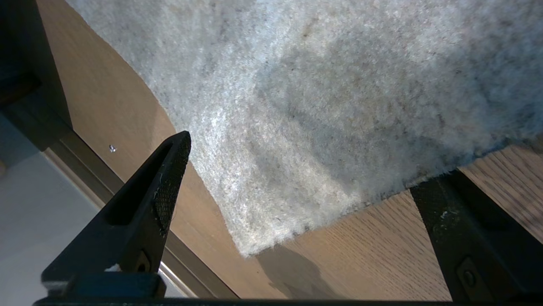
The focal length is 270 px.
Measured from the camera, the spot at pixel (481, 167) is 14.4 centimetres away.
